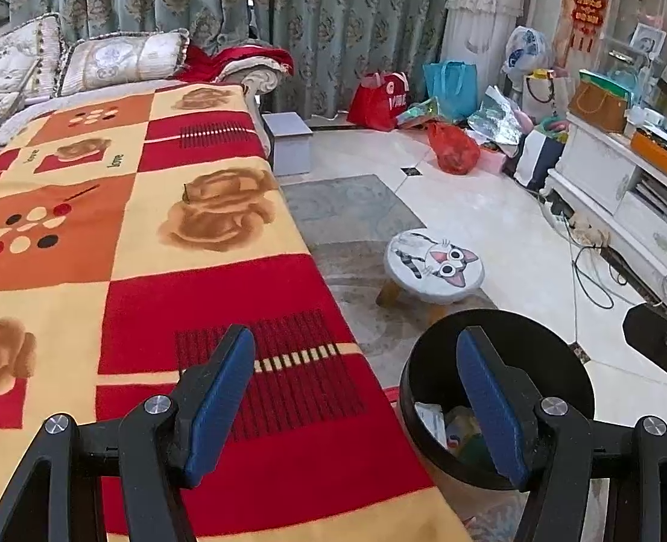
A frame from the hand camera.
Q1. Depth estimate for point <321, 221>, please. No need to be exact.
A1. 1316 millimetres

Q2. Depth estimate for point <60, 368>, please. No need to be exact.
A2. 264 millimetres

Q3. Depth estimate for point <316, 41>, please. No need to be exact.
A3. 1860 millimetres

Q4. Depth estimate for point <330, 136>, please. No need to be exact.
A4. 1965 millimetres

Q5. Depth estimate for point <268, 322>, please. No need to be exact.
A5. 339 millimetres

